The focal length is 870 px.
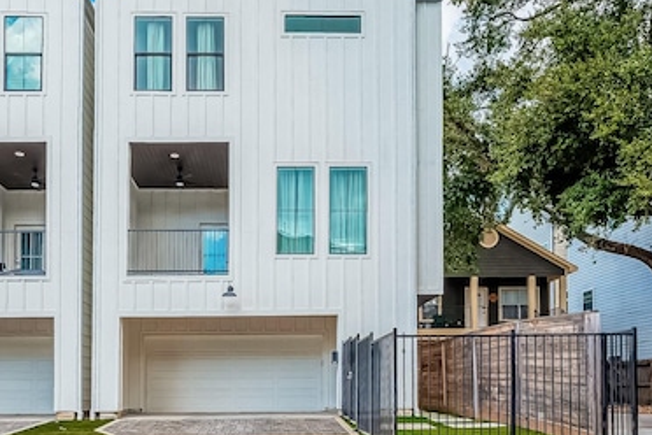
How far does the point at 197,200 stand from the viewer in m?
20.2

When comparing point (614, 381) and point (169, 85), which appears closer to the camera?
point (614, 381)

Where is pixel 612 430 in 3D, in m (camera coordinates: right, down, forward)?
(3.57, 2.66, 11.61)

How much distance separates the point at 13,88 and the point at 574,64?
10967mm

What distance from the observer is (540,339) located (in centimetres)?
1381

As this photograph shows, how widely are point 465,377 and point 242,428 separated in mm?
4517

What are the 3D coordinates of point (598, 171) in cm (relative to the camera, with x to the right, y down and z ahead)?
(535, -94, 1784)

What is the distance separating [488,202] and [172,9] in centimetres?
923

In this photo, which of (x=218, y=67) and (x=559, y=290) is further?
(x=559, y=290)

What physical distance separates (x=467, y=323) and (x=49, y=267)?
17863mm

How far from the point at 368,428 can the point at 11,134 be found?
344 inches

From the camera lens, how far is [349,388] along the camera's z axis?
16.1 meters

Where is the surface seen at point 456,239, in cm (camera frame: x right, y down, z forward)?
(330, 54, 2282)

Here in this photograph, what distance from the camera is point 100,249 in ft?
54.2

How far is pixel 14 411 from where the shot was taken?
18218 millimetres

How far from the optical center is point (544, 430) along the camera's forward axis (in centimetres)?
1336

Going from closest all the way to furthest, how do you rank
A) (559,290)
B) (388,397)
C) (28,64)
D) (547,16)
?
(388,397) < (28,64) < (547,16) < (559,290)

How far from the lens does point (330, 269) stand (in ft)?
55.6

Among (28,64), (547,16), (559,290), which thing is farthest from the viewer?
(559,290)

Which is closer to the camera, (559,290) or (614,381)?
(614,381)

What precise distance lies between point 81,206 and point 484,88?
398 inches

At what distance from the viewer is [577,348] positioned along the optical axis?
1184 cm

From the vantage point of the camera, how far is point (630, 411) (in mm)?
11744
